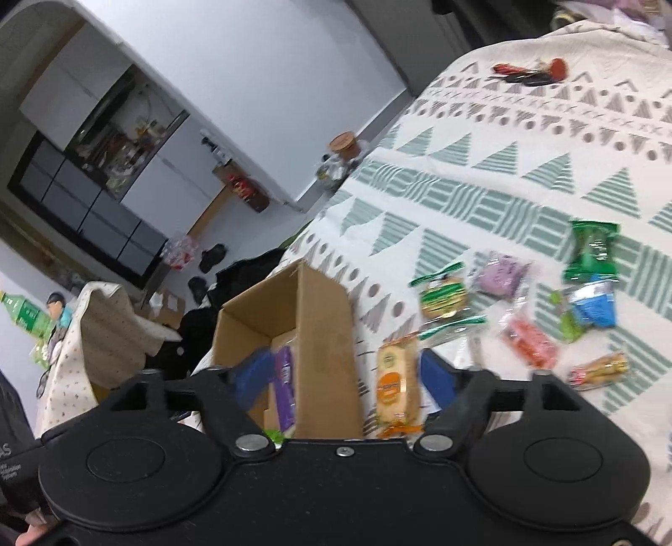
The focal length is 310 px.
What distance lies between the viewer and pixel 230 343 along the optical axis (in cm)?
39.4

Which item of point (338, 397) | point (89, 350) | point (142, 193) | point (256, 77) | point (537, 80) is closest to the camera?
point (338, 397)

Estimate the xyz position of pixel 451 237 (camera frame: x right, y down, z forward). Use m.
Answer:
(0.127, -0.046, 0.357)

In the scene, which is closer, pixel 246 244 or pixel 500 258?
pixel 500 258

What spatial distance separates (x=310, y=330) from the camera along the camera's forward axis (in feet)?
0.966

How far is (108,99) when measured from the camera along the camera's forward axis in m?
1.670

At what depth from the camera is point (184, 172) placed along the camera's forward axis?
2181mm

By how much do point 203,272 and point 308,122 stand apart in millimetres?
1169

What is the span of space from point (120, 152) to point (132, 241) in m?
0.894

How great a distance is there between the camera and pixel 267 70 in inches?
45.35

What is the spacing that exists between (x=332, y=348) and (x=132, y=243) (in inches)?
122.26

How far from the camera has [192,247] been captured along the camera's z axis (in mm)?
2214

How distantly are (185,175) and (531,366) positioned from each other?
2596mm

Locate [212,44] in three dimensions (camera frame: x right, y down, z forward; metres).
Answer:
(-0.560, -0.981, 0.973)

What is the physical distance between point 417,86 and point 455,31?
0.522 m

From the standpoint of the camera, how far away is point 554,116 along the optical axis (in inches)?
13.03

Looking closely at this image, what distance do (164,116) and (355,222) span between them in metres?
2.785

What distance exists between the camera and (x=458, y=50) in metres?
1.048

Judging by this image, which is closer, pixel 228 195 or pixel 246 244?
pixel 246 244

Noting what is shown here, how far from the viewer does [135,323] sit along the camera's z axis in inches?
32.87

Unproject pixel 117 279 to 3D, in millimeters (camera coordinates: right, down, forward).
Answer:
(-2272, 31, 2540)

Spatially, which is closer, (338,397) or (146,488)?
(146,488)

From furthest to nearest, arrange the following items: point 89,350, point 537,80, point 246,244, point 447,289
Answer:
point 246,244 > point 89,350 > point 537,80 > point 447,289
